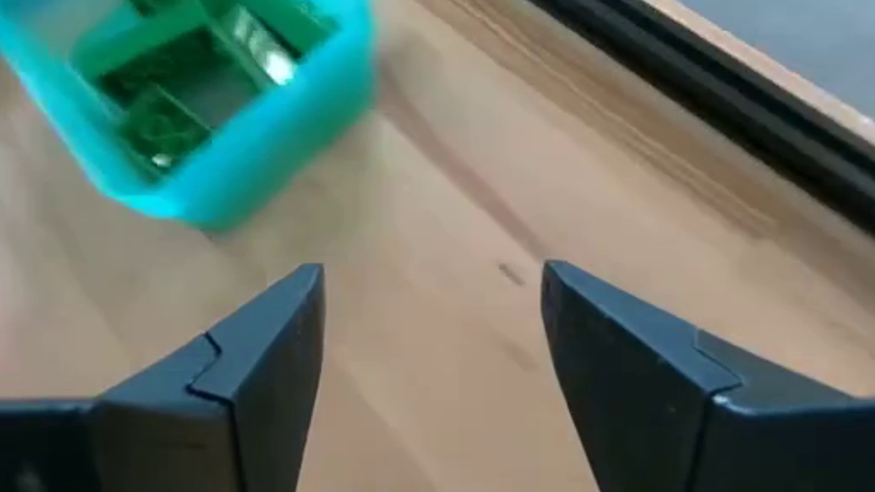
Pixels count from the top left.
Question: In the left-right direction, how far is the green block at pixel <291, 16> from the fingers? Report lengths in meters. Answer in JSON. Positive means right.
Answer: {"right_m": -0.055}

Question: In the left-right direction, how far is the black frame rail at pixel <833, 163> from the fingers? Report lengths in meters. Answer in JSON. Use signs: + is right.
Answer: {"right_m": 0.165}

Question: If the end effector travels 0.36 meters straight along where it's pointed, does it stop short of the green block at pixel <291, 16>? Answer in JSON.
Answer: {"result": false}

Question: What is the remaining forward travel for the fingers to reach the black frame rail at pixel <833, 163>? Report lengths in meters. Answer in JSON.
Answer: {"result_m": 0.110}

Question: In its own camera frame, must the tool tip rise or drop to point straight at the green block at pixel <291, 16>? Answer in JSON.
Answer: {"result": "up"}

